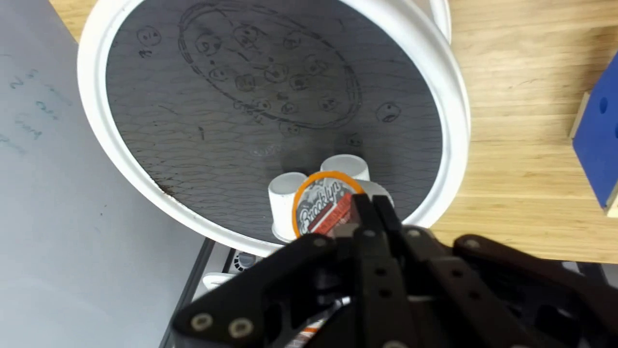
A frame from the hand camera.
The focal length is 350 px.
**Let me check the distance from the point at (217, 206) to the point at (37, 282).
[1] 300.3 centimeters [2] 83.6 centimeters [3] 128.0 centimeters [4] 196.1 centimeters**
[2]

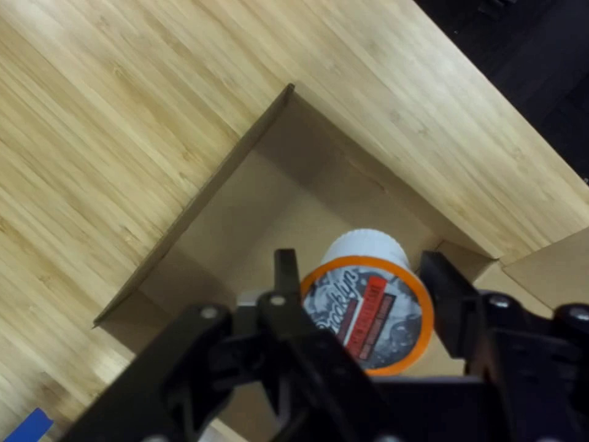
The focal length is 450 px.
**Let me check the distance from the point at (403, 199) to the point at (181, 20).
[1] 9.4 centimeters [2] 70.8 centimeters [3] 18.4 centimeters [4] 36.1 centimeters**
[3]

